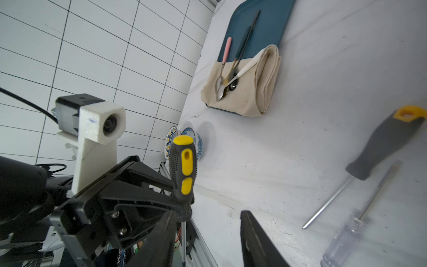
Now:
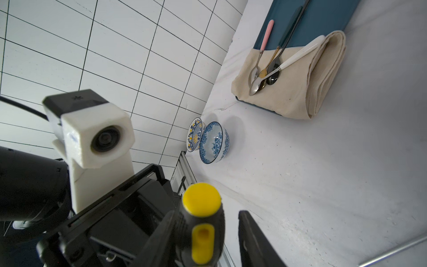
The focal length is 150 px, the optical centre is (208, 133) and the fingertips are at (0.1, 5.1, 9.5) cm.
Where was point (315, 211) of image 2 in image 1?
[272, 191]
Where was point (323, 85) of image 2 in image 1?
[267, 87]
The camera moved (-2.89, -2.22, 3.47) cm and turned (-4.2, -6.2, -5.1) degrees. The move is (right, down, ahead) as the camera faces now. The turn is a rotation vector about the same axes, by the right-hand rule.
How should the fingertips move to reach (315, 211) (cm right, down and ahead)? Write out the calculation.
In image 1: (272, 191)
Lens distortion: small
With the camera's turn undone = (272, 191) rotated by (4.2, 6.2, 5.1) degrees = (285, 188)
Disparity in x = 285 - 315 = -30 px
Pixels from centre = 285 - 208 = 77 px
Depth = (focal length × move right - pixels from centre × move ahead) / disparity = (150 × (-2.89) - 77 × 3.47) / (-30) = (-433.5 - 267.19) / (-30) = -700.69 / (-30) = 23.4 cm
Right of the camera ≈ 16.9 cm
Down from the camera ≈ 11.3 cm
Offset = (right, down, depth) - fingertips = (16.9, 11.3, 23.4) - (0.1, 5.1, 9.5) = (16.8, 6.2, 13.9) cm
Is that point where the fingertips would close? no
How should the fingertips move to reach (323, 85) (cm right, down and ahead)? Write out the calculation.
In image 1: (267, 87)
Lens distortion: small
With the camera's turn undone = (267, 87) rotated by (4.2, 6.2, 5.1) degrees = (293, 79)
Disparity in x = 293 - 323 = -30 px
Pixels from centre = 293 - 208 = 85 px
Depth = (focal length × move right - pixels from centre × move ahead) / disparity = (150 × (-2.89) - 85 × 3.47) / (-30) = (-433.5 - 294.95) / (-30) = -728.45 / (-30) = 24.3 cm
Right of the camera ≈ 18.8 cm
Down from the camera ≈ -7.3 cm
Offset = (right, down, depth) - fingertips = (18.8, -7.3, 24.3) - (0.1, 5.1, 9.5) = (18.7, -12.4, 14.8) cm
Is that point where the fingertips would close? no
